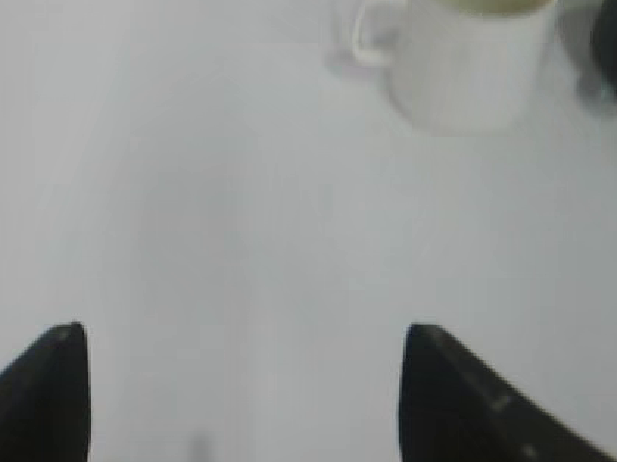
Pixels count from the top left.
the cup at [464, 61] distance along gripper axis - 12.2 in
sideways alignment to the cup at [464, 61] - 5.2 in right
